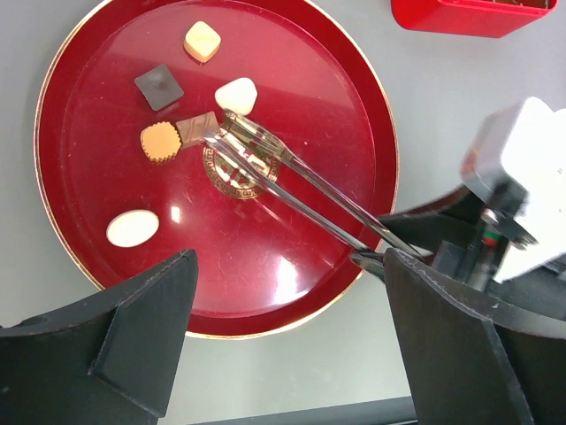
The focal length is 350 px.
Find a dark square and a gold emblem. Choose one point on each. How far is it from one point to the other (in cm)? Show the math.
Dark square: at (157, 84), depth ≈ 26.3 cm
Gold emblem: at (225, 176), depth ≈ 29.9 cm
Offset across the image ≈ 8.1 cm
Depth offset = 29.9 − 26.3 = 3.6 cm
Total distance = √(offset across the image² + depth offset²) = √(8.1² + 3.6²) = 8.9 cm
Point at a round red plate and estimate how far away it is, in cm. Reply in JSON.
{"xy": [274, 269], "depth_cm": 31.6}
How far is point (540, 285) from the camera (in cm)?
18.5
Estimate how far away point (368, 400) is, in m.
0.361
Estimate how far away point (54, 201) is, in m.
0.238
